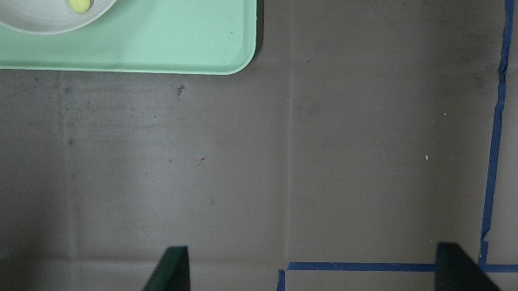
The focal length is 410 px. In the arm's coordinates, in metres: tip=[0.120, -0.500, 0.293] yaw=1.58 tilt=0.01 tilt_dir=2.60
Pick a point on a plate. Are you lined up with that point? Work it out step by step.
Plate: at (35, 7)
Where the gripper would land: (291, 137)
Error right in the image ≈ -0.268 m
Error up in the image ≈ 0.146 m
Image right, in the arm's axes = (cos(yaw), sin(yaw)) = (cos(1.58), sin(1.58)) = (-0.009, 1.000)
Image up, in the arm's axes = (-sin(yaw), cos(yaw)) = (-1.000, -0.009)
Move = error right × image right + error up × image up = -0.268 × (-0.009, 1.000) + 0.146 × (-1.000, -0.009) = (-0.144, -0.269) m
New position = tip + move = (0.120, -0.500) + (-0.144, -0.269) = (-0.024, -0.769) m
Length of the move = √((-0.144)² + (-0.269)²) = 0.305 m
Lined up (within 0.02 m)? 0.305 ≥ 0.02, so no
